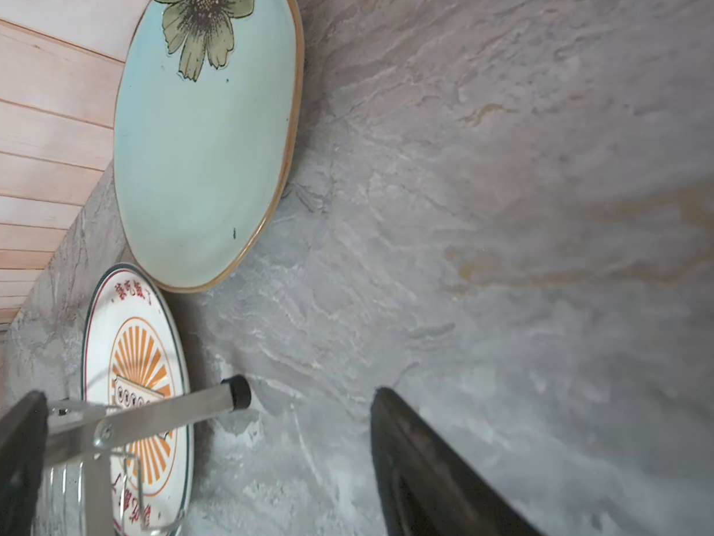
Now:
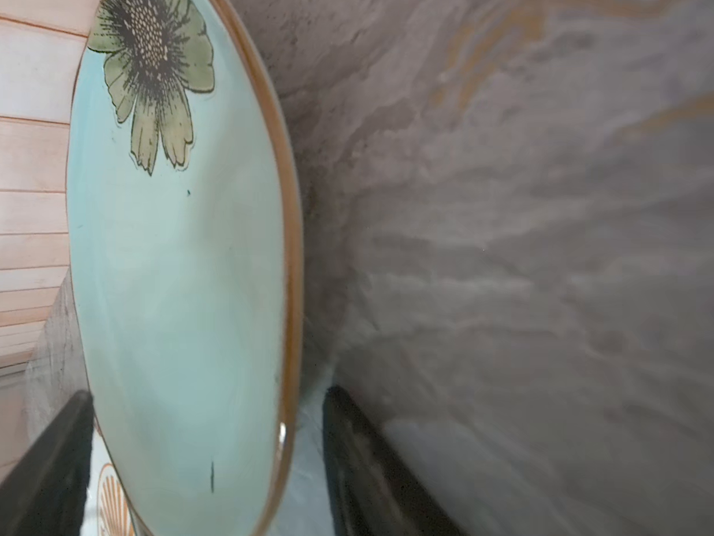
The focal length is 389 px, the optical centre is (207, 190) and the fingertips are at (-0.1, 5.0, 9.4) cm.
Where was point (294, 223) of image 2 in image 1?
[300, 71]
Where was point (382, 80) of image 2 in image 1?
out of view
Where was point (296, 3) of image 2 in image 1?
out of view
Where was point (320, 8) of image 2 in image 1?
out of view
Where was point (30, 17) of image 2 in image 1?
out of view
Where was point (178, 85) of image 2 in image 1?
[225, 17]
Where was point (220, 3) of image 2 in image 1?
out of view
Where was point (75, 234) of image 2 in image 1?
[119, 139]
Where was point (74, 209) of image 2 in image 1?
[121, 120]
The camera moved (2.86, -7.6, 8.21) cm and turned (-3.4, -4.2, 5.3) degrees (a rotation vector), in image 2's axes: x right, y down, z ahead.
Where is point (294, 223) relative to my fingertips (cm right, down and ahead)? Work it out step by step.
Same point in image 1: (300, 71)
Lens distortion: small, but non-square pixels can throw off triangulation
Depth by eye ≈ 7.6 cm
Right of the camera = (x - centre x) * depth / focal length = (294 - 207) * 7.6 / 389 = 1.7 cm
Down from the camera = (y - centre y) * depth / focal length = (223 - 190) * 7.6 / 389 = 0.6 cm
From the fingertips = (right, down, depth) - fingertips = (1.7, 0.6, 7.6) - (-0.1, 5.0, 9.4) = (1.8, -4.4, -1.8) cm
Is that point where the fingertips would close? no
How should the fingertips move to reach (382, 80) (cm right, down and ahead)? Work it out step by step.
Same point in image 1: out of view, so can't triangulate
Depth by eye ≈ 8.4 cm
Right of the camera ≈ 3.8 cm
Down from the camera ≈ -2.2 cm
From the fingertips = (right, down, depth) - fingertips = (3.8, -2.2, 8.4) - (-0.1, 5.0, 9.4) = (3.9, -7.2, -1.0) cm
Is that point where the fingertips would close? no
